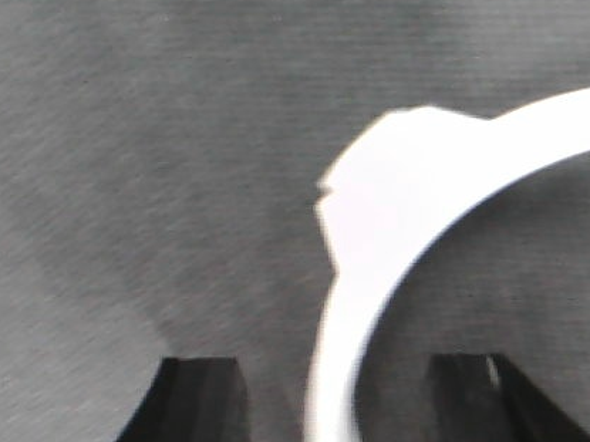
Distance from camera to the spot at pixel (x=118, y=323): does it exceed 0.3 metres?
No.
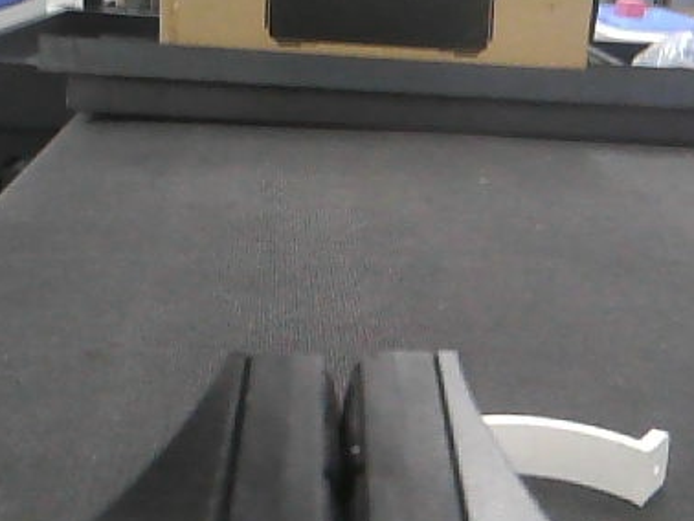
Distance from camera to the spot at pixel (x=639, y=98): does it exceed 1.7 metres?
No.
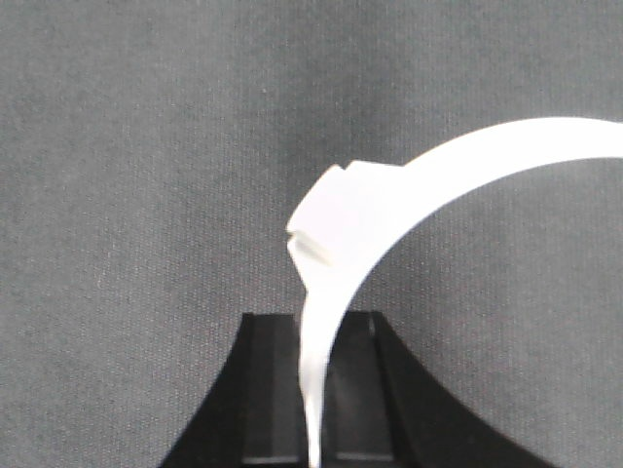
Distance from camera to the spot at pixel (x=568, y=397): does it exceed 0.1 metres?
Yes.
